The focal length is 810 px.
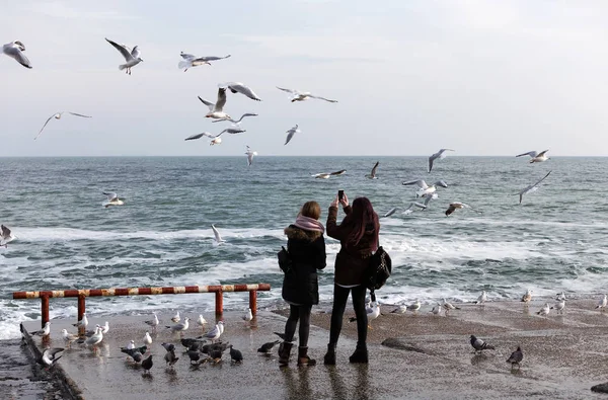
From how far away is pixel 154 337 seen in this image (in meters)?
9.33

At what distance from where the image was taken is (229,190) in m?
53.5

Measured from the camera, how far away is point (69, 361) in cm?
790

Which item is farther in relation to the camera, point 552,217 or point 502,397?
point 552,217

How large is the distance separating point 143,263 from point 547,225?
17757mm

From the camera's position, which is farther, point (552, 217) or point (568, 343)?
point (552, 217)

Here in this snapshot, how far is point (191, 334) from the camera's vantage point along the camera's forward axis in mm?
9609

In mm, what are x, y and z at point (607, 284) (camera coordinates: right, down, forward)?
(6790, 1882, 18078)

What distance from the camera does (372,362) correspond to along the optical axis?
759 cm

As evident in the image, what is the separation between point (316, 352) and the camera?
319 inches

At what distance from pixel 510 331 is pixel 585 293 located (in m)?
7.16

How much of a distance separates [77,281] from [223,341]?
10094 millimetres

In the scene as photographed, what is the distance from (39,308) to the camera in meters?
13.5

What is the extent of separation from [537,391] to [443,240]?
19.4m

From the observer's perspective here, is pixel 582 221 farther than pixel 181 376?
Yes

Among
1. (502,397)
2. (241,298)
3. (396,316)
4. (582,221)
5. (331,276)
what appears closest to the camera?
(502,397)

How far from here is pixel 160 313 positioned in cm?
1186

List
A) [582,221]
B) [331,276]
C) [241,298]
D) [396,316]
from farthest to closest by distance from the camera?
[582,221], [331,276], [241,298], [396,316]

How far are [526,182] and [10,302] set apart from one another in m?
61.5

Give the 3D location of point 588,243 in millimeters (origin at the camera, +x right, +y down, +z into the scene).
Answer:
(8942, 1371, 25422)

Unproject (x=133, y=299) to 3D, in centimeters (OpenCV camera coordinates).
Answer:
(-308, 179, 1459)

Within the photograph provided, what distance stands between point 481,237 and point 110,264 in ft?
41.6

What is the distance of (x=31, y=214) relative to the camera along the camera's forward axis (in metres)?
35.6
